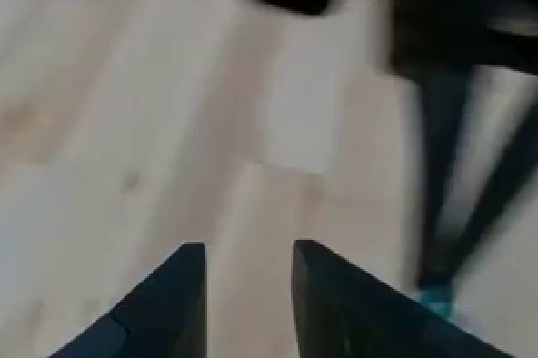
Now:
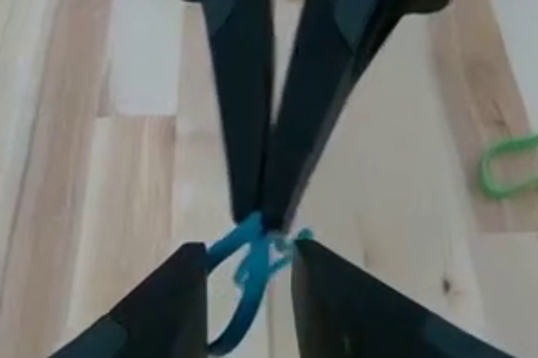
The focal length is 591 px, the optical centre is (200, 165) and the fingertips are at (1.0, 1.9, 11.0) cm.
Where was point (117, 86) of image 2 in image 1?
[271, 136]
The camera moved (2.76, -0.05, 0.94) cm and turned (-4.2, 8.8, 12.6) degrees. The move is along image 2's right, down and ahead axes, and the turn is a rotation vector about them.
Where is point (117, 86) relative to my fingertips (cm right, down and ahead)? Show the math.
Same point in image 1: (271, 136)
Lens distortion: small
Corrected for the turn = (271, 136) rotated by (4.2, -8.8, -12.6) degrees = (168, 88)
Disparity in x = 168 - 117 = 51 px
Pixels from centre = 168 - 200 = -32 px
Depth = (focal length * move right - pixels from centre * move ahead) / disparity = (591 * 2.76 - (-32) * 0.94) / 51 = (1631.16 - (-30.08)) / 51 = 1661.24 / 51 = 32.6 cm
Right of the camera = (x - centre x) * depth / focal length = (117 - 200) * 32.6 / 591 = -4.6 cm
Down from the camera = (y - centre y) * depth / focal length = (86 - 165) * 32.6 / 591 = -4.4 cm
From the fingertips = (right, down, depth) - fingertips = (-4.6, -4.4, 32.6) - (1.0, 1.9, 11.0) = (-5.6, -6.3, 21.6) cm
Is that point where the fingertips would close? no
